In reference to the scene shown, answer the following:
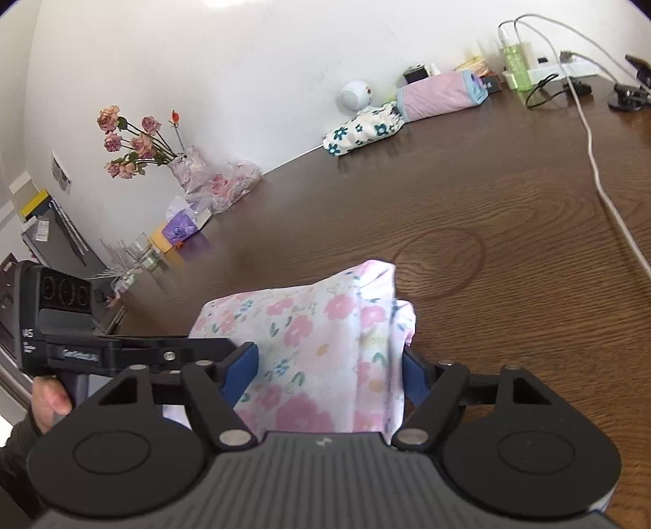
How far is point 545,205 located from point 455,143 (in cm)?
21.2

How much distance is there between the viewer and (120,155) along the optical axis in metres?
0.98

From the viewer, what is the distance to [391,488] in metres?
0.04

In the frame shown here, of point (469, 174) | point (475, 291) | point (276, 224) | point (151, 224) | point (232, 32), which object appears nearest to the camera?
point (475, 291)

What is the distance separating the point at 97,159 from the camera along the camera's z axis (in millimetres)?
1385

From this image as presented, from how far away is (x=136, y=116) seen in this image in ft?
3.32

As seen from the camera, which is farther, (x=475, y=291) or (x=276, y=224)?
(x=276, y=224)

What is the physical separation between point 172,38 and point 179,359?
1.09m

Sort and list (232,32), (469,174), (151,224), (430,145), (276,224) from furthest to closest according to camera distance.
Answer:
(151,224), (232,32), (276,224), (430,145), (469,174)

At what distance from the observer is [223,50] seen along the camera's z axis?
69.8 centimetres

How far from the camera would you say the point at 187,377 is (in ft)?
0.27

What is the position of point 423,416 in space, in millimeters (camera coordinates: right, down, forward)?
(23, 33, 63)

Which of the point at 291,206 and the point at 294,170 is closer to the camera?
the point at 291,206

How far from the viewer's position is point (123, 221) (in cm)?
178.3

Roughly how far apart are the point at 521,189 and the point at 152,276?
87.8 cm

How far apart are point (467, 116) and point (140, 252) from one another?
965 millimetres

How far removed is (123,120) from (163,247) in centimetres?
45.8

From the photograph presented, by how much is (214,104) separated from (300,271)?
862 mm

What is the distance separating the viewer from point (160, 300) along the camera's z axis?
1.767 feet

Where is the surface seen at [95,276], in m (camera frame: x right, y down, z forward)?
(-2.503, 0.011, 2.600)

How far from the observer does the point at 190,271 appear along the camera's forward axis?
564mm

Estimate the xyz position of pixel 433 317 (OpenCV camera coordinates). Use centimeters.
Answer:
(6.7, 2.6, 18.0)

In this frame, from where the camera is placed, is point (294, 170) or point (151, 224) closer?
point (294, 170)
